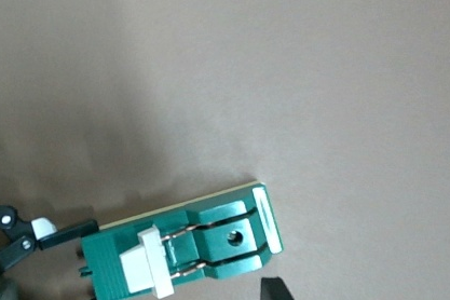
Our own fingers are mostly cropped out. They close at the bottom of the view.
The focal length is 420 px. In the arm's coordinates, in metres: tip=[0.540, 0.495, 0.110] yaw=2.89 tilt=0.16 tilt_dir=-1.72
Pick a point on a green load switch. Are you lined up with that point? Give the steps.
Green load switch: pixel (222, 234)
Spot straight below the gripper: (146, 252)
Error right in the image ~ 0.042 m
Error up in the image ~ 0.009 m
Image right, in the arm's axes = (cos(yaw), sin(yaw)) = (cos(2.89), sin(2.89)) = (-0.969, 0.249)
Image up, in the arm's axes = (-sin(yaw), cos(yaw)) = (-0.249, -0.969)
Move = error right * image right + error up * image up = 0.042 * (-0.969, 0.249) + 0.009 * (-0.249, -0.969) = (-0.043, 0.002) m
Target = tip + move = (0.540, 0.495) + (-0.043, 0.002) = (0.497, 0.497) m
Length of the move = sqrt((-0.043)**2 + 0.002**2) = 0.043 m
Lined up (within 0.02 m)? 0.043 >= 0.02, so no
